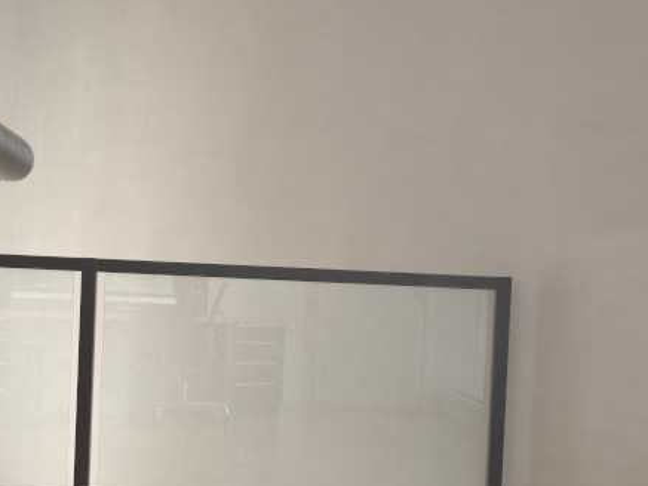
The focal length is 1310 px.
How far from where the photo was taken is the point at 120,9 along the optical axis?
267 inches

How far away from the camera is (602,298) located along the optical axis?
4.81 meters

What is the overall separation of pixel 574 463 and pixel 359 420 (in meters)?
0.82

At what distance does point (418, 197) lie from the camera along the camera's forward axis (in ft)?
17.8

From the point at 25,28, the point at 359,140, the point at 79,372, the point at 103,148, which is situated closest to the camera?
the point at 79,372

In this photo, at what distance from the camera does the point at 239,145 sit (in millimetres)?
6140

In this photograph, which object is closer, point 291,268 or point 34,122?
point 291,268

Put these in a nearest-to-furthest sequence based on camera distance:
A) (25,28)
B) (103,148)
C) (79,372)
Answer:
(79,372) < (103,148) < (25,28)

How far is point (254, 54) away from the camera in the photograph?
6.11 meters

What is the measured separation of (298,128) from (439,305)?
1298 millimetres

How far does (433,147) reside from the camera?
5.38m

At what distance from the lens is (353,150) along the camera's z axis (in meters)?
5.67

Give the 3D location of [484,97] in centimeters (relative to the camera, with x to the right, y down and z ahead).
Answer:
(63, -57, 523)

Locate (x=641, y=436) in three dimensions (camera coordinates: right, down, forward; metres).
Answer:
(1.14, 0.69, 4.66)

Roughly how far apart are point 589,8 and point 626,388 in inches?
55.7

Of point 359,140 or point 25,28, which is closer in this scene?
point 359,140

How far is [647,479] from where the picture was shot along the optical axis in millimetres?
4628

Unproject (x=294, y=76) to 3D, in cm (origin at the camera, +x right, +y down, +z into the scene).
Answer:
(-13, -74, 593)

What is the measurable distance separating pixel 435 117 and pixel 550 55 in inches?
22.5

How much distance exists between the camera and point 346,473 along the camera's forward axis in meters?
4.94

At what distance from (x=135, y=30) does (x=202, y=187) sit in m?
0.96

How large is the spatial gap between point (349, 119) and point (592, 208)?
128 centimetres

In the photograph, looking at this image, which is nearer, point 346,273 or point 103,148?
point 346,273
